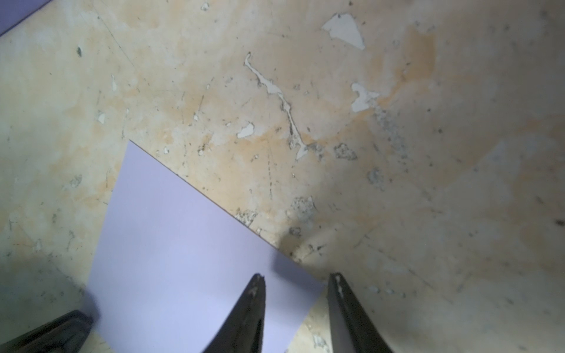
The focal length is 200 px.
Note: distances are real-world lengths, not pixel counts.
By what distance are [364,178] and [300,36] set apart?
0.07m

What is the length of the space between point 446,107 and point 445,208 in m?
0.04

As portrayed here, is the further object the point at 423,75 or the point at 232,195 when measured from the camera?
the point at 232,195

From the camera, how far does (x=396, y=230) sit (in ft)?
0.29

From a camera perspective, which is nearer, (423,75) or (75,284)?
(423,75)

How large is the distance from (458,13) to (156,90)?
0.15 metres

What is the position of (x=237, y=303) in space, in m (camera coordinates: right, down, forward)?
(-0.020, 0.045, 0.073)

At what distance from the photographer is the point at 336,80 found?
0.09 m

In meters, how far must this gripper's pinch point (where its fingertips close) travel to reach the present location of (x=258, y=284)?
0.02

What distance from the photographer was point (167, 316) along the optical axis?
0.431 feet

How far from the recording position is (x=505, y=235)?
0.08m

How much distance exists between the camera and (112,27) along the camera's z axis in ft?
0.41

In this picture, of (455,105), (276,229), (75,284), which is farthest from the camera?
(75,284)

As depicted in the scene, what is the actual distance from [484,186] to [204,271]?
145 mm

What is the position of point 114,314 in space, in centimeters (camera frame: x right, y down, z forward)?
(-13.1, 9.9, 14.7)

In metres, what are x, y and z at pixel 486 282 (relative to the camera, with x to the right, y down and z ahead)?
(0.079, 0.042, 0.080)

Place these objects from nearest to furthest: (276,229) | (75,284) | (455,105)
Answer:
1. (455,105)
2. (276,229)
3. (75,284)

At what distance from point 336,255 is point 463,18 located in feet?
0.34

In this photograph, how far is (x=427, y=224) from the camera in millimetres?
84

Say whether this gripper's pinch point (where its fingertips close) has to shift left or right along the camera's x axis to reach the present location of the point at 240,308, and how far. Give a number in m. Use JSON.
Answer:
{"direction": "left", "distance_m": 0.019}

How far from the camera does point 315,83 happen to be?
0.305ft

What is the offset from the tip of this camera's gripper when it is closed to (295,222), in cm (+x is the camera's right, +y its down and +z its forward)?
(0.2, -2.7, 0.5)

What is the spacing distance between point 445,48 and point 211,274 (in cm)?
15.5

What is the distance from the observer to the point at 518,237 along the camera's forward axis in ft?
0.25

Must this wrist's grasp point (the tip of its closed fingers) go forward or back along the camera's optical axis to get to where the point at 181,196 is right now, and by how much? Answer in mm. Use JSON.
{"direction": "forward", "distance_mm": 25}

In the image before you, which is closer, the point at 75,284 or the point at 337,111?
the point at 337,111

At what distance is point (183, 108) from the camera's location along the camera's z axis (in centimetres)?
11.5
